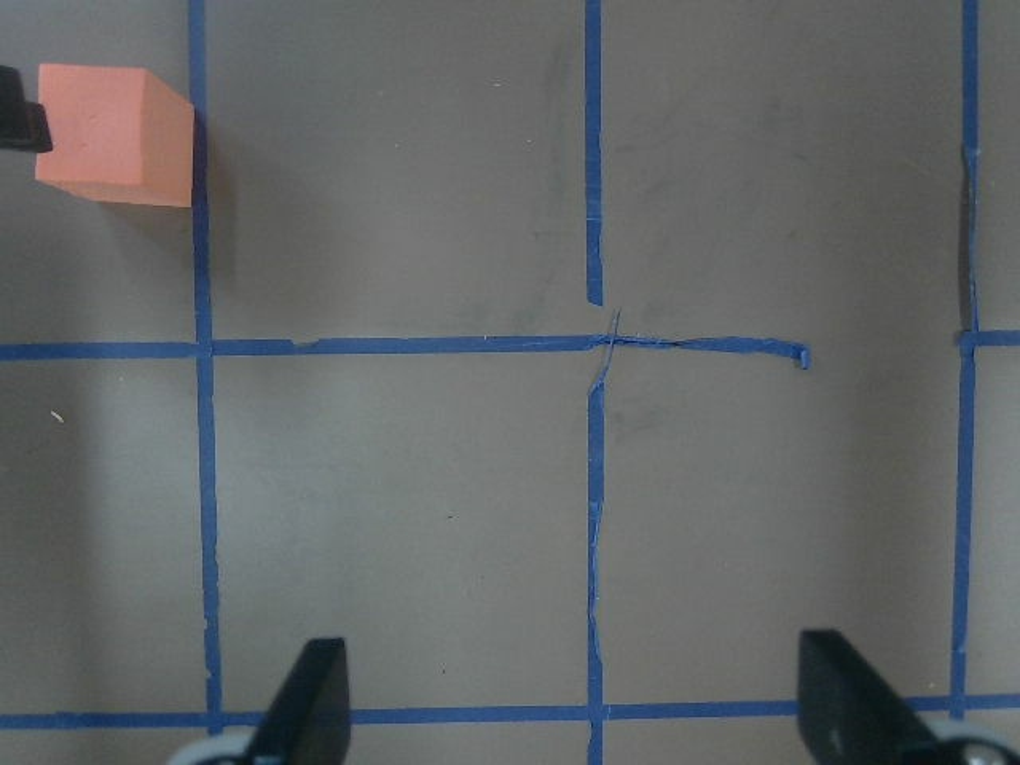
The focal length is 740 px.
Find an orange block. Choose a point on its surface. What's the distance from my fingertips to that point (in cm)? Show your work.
Where the fingertips would meet: pixel (568, 651), depth ≈ 16.0 cm
Orange block: pixel (121, 128), depth ≈ 39.4 cm
Forward = object depth - fingertip depth = 39.4 - 16.0 = 23.4 cm
Right of the fingertips ≈ -22.0 cm
Down from the fingertips ≈ -19.5 cm
Straight-line distance = √(forward² + right² + down²) = √(23.4² + (-22.0)² + (-19.5)²) = 37.6 cm
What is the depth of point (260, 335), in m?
0.462
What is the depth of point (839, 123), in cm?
46.0
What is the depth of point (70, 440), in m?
0.463
